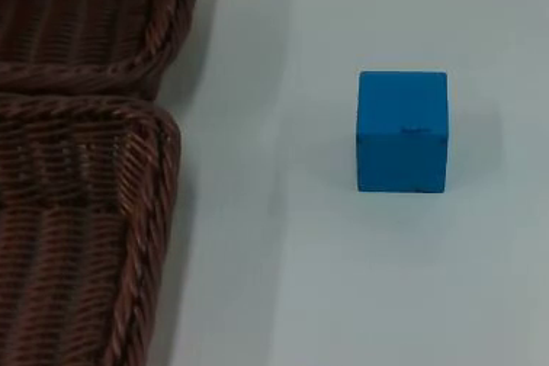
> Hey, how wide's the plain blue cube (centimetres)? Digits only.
4.8
